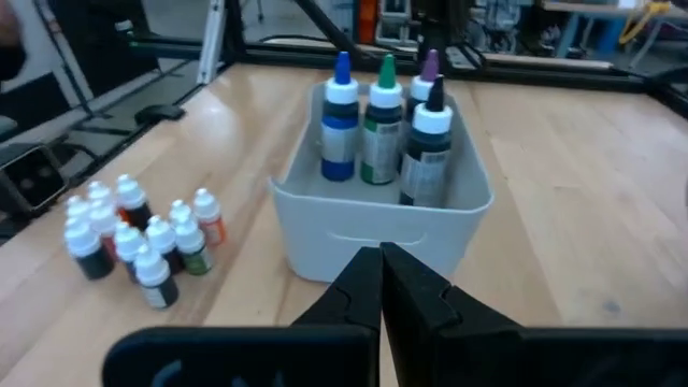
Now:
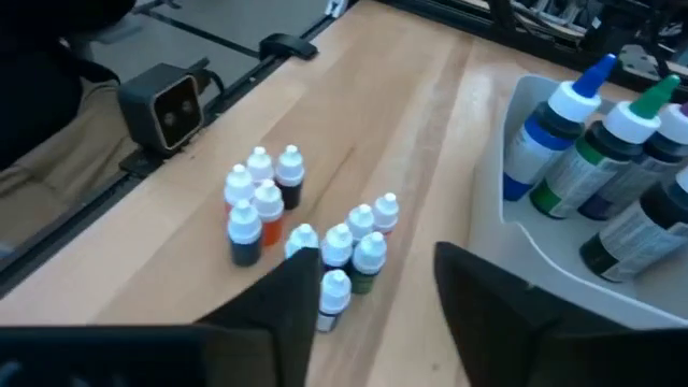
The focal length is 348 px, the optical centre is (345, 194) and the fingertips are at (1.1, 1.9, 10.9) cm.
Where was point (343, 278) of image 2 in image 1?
[148, 249]
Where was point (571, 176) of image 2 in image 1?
[370, 147]
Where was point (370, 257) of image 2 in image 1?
[186, 236]
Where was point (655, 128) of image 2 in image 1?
[399, 93]
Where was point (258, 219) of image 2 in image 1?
[92, 233]
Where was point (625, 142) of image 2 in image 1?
[384, 108]
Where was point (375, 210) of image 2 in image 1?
[191, 203]
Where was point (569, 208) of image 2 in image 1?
[384, 172]
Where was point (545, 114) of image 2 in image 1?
[328, 105]
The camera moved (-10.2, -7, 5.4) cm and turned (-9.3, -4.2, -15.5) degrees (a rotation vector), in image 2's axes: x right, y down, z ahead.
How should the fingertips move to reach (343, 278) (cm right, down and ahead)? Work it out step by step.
In image 1: (148, 249)
Lens distortion: small
Without the rotation = (148, 249) rotated by (9.3, 4.2, 15.5) degrees = (181, 143)
Shift in x = 181 - 343 = -162 px
Pixels from centre = 181 - 345 = -164 px
Depth = (focal length * move right - pixels from centre * move ahead) / shift = (348 * (-10.2) - (-164) * 5.4) / (-162) = (-3549.6 - (-885.6)) / (-162) = -2664 / (-162) = 16.4 cm
Right of the camera = (x - centre x) * depth / focal length = (343 - 345) * 16.4 / 348 = -0.1 cm
Down from the camera = (y - centre y) * depth / focal length = (278 - 194) * 16.4 / 348 = 4.0 cm
From the fingertips = (right, down, depth) - fingertips = (-0.1, 4.0, 16.4) - (1.1, 1.9, 10.9) = (-1.2, 2.1, 5.5) cm
If I closed now, would that point be between the fingertips? no
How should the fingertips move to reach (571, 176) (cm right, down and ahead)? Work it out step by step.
In image 1: (370, 147)
Lens distortion: small
Without the rotation = (370, 147) rotated by (9.3, 4.2, 15.5) degrees = (417, 100)
Shift in x = 417 - 571 = -154 px
Pixels from centre = 417 - 345 = 72 px
Depth = (focal length * move right - pixels from centre * move ahead) / shift = (348 * (-10.2) - 72 * 5.4) / (-154) = (-3549.6 - 388.8) / (-154) = -3938.4 / (-154) = 25.6 cm
Right of the camera ≈ 16.8 cm
Down from the camera ≈ -1.3 cm
From the fingertips = (right, down, depth) - fingertips = (16.8, -1.3, 25.6) - (1.1, 1.9, 10.9) = (15.7, -3.2, 14.7) cm
If I closed now, would that point be between the fingertips? no
